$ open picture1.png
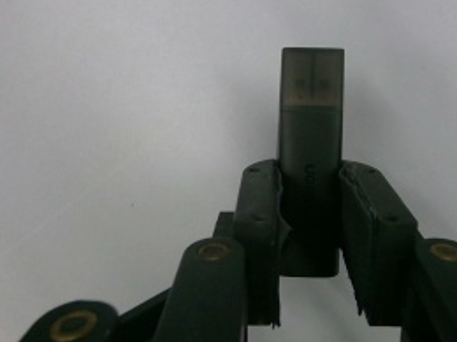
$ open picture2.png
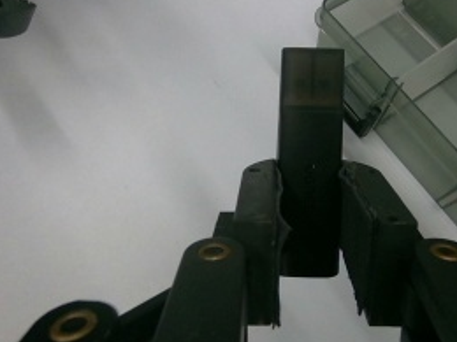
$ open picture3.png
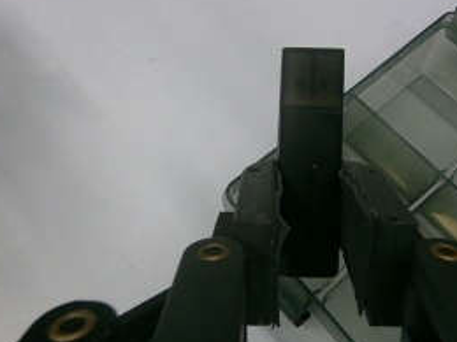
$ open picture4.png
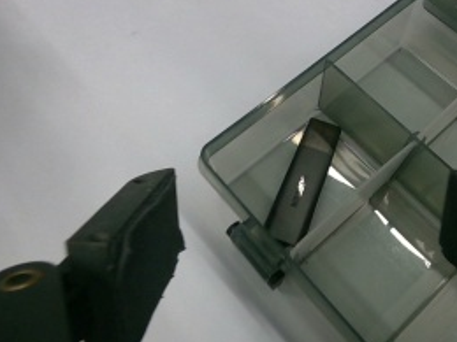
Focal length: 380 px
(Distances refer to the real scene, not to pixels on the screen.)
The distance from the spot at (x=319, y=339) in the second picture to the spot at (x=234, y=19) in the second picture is seventeen centimetres.
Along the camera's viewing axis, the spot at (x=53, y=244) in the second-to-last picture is eighteen centimetres out.
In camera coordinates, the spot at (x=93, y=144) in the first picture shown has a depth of fourteen centimetres.
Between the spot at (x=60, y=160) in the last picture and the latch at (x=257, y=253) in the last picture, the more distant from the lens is the spot at (x=60, y=160) in the last picture.
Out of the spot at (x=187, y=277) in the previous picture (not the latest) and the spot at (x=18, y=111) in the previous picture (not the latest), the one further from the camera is the spot at (x=18, y=111) in the previous picture (not the latest).
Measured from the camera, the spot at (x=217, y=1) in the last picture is twenty-two centimetres away.
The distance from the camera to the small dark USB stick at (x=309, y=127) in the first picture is eight centimetres.
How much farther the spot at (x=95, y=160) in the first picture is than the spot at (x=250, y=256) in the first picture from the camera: seven centimetres.
